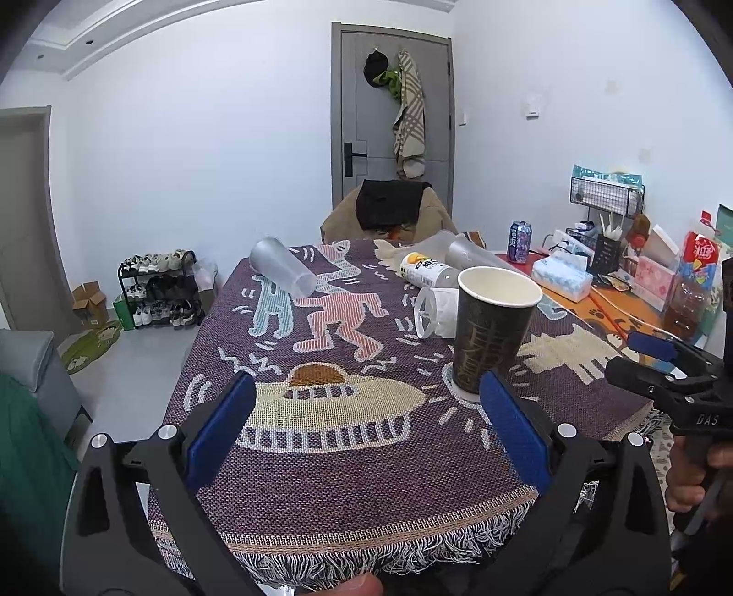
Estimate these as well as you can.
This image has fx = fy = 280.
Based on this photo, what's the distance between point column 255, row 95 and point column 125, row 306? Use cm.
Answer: approximately 178.0 centimetres
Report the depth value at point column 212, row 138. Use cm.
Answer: approximately 146.5 centimetres
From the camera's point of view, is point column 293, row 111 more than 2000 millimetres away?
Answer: no
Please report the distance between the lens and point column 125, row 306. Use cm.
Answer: approximately 155.5 centimetres
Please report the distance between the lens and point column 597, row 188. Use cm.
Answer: approximately 66.0 centimetres
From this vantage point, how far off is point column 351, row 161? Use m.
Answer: approximately 1.741 metres
